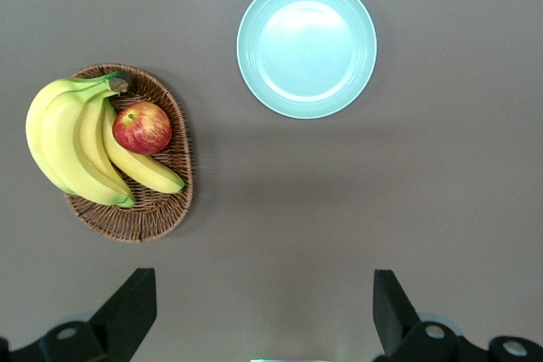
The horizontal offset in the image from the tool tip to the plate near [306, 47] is 0.035 m to the right.
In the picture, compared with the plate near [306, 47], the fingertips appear lower.
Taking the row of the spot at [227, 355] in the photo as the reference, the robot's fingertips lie above it.
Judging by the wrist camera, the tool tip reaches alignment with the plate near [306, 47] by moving up.
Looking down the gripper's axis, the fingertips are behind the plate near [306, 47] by 0.392 m.
